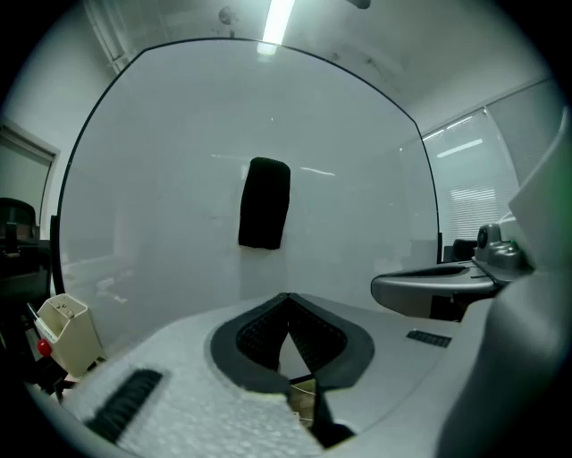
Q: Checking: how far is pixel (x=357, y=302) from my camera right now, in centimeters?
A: 22.3 centimeters
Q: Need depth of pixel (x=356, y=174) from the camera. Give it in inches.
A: 9.3 inches
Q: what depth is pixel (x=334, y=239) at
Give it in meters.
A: 0.211 meters
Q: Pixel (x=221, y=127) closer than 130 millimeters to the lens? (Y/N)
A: N
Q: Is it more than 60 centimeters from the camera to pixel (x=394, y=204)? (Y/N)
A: N
